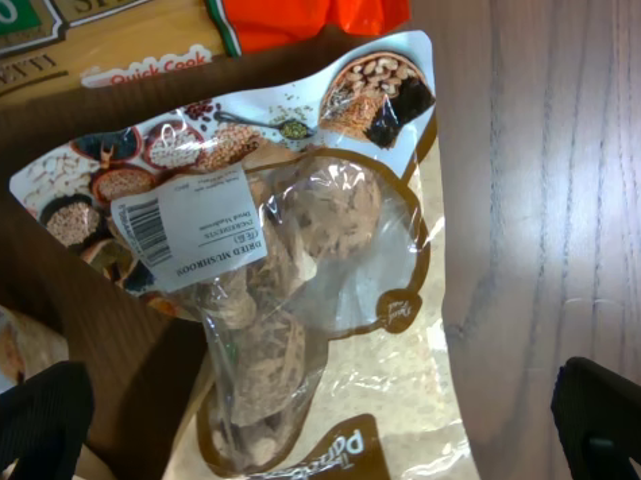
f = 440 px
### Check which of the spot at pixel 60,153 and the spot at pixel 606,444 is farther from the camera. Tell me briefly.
I think the spot at pixel 60,153.

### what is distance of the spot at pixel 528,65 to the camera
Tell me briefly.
I'd say 0.188 metres.

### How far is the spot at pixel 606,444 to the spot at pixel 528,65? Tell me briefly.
They're about 0.161 metres apart.

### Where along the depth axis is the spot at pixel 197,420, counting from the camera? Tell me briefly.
The camera is 0.182 metres from the spot at pixel 197,420.

